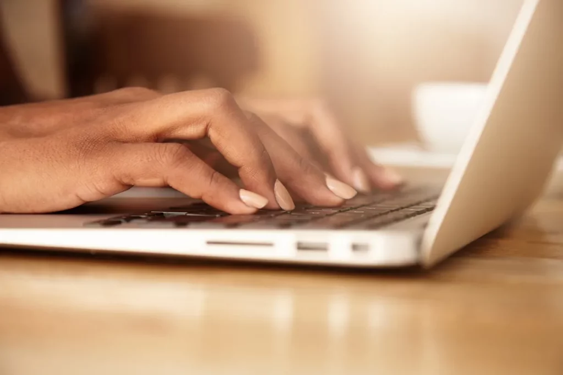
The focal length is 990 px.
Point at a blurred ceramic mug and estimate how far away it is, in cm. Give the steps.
Location: (446, 113)
Edge pixels: (425, 145), (466, 83)
Size in the image = sqrt((466 - 425)^2 + (145 - 83)^2) = 74 px
Real size: about 4.6 cm
Distance from the camera = focal length * real size / size in the image = 990 * 4.6 / 74 = 61.5 cm
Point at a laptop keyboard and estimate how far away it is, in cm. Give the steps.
Location: (294, 218)
Edge pixels: (86, 224), (435, 205)
Size in the image = sqrt((435 - 86)^2 + (224 - 205)^2) = 350 px
Real size: about 12.0 cm
Distance from the camera = focal length * real size / size in the image = 990 * 12.0 / 350 = 33.9 cm
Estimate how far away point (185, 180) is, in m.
0.354
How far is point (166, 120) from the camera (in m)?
0.361
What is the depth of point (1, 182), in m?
0.357
